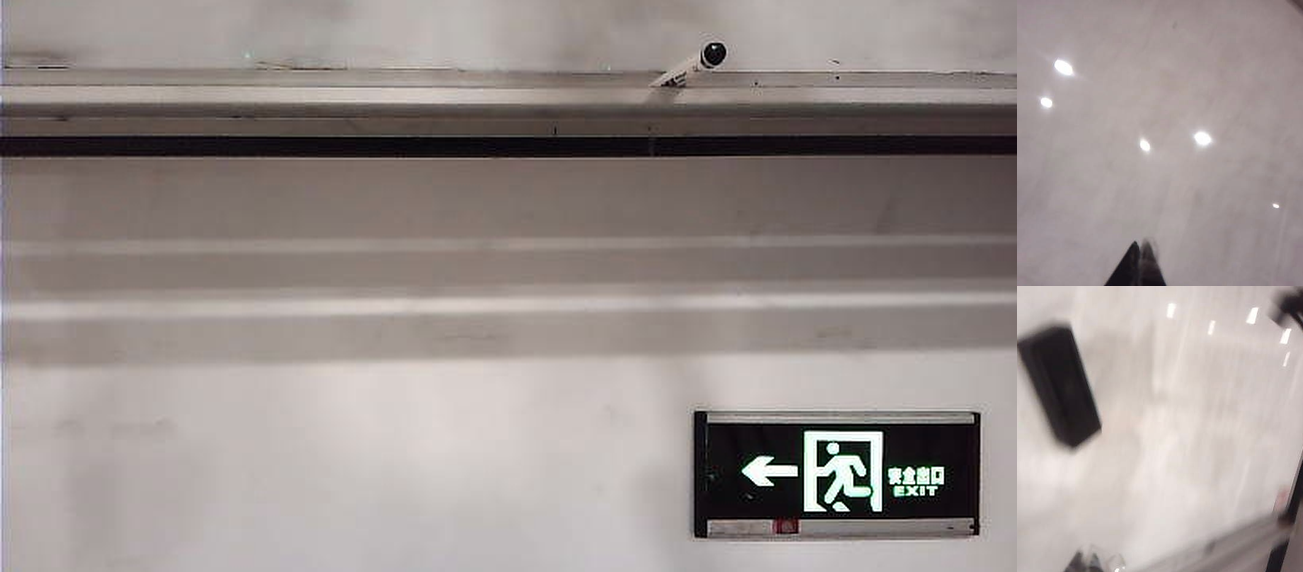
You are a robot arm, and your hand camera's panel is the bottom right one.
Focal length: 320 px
Looking at the image, does the whiteboard located at (1179, 440) sit to the right of the end effector?
Answer: Yes
How far laterally do the gripper fingers have to travel to be aligned with the black eraser located at (1057, 383)? Round it. Say it as you would aloud.
Answer: Five centimetres to the left
Determine if the end effector, advanced 90 centimetres along its pointing direction, would still be short of the whiteboard located at (1179, 440).
Answer: No
What's the forward offset of the black eraser located at (1057, 383) from the fingertips along the tool axis? Round it. Say it as you would aloud.
Answer: Twenty-four centimetres
